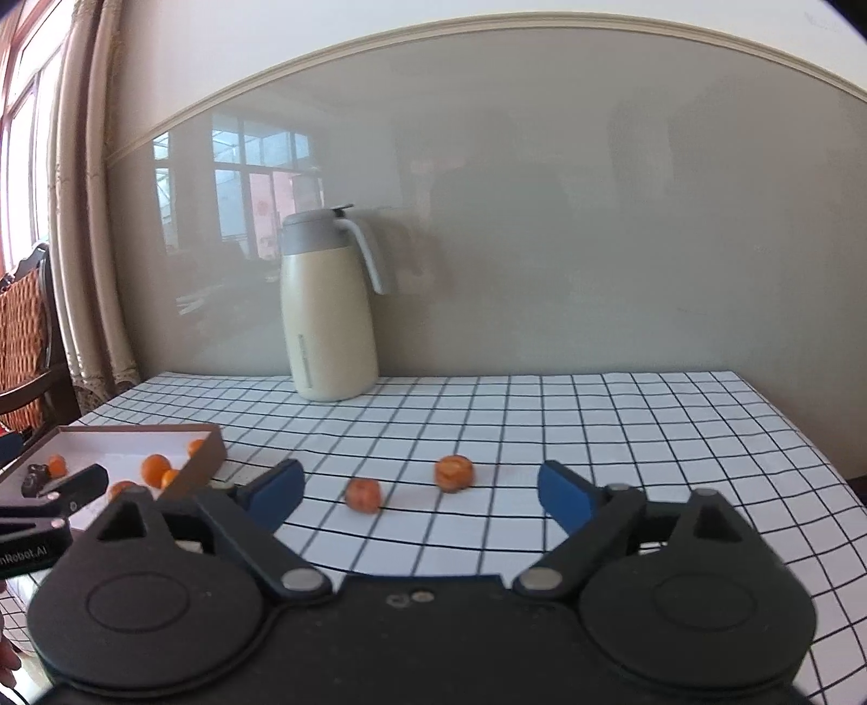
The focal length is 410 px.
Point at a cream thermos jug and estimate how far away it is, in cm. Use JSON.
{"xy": [323, 292], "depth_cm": 53.0}
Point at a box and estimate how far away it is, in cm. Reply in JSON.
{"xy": [118, 449], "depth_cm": 43.9}
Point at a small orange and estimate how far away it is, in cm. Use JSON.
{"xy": [155, 466], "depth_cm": 36.8}
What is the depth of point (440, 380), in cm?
61.5
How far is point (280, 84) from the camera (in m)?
0.54
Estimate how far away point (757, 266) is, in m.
0.45
